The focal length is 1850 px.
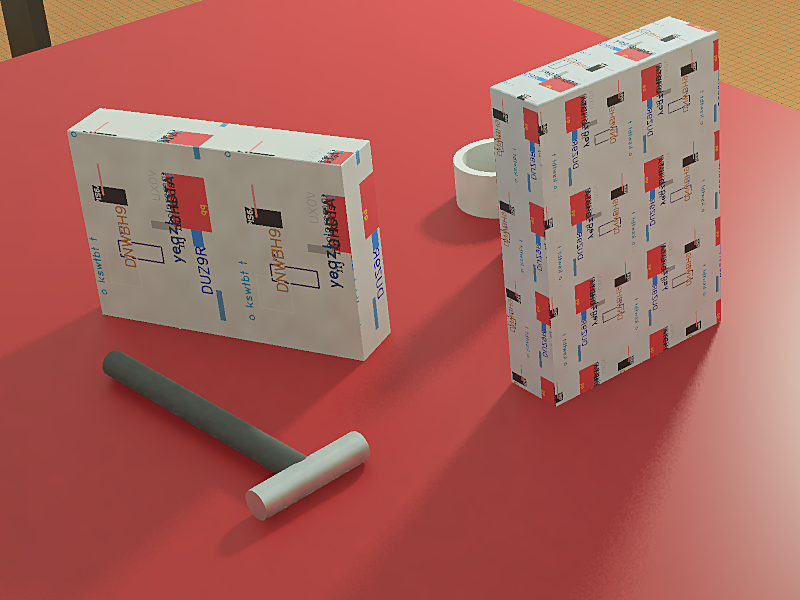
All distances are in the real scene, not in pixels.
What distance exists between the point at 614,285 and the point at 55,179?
779 mm

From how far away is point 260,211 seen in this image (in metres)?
1.641

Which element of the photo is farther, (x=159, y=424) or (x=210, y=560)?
(x=159, y=424)

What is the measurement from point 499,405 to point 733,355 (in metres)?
0.214

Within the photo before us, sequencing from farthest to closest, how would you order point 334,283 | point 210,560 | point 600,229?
point 334,283 → point 600,229 → point 210,560

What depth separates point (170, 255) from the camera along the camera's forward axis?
67.57 inches

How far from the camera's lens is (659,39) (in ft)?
5.041

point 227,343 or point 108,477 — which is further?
point 227,343

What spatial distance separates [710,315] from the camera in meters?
1.662

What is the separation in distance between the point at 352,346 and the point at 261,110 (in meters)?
0.612

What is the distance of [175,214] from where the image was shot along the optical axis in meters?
1.689

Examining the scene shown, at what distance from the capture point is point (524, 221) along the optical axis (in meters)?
1.512

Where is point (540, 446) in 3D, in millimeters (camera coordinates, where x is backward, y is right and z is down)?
(-1526, 116, 121)

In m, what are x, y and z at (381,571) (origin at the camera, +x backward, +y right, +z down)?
(-1.398, -0.014, 0.205)

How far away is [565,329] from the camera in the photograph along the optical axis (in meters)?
1.549

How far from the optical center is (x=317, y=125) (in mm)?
2150

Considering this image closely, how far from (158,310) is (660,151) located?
1.681 ft
